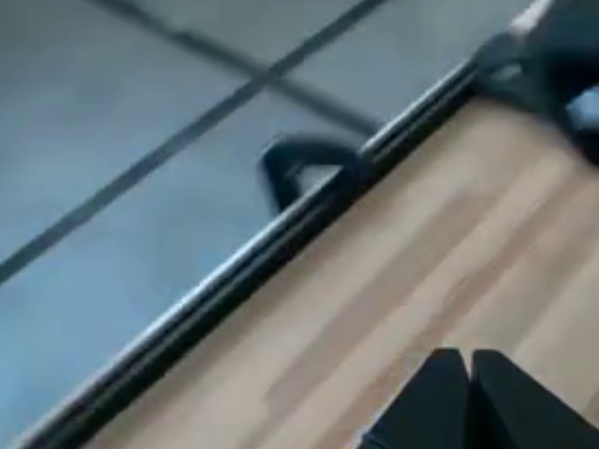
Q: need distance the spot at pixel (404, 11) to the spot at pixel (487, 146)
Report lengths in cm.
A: 241.6 cm.
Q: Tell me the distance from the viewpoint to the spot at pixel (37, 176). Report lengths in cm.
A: 263.8 cm.
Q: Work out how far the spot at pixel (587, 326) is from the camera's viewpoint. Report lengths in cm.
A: 44.3 cm.
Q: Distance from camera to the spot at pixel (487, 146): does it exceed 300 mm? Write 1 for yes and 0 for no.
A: 1
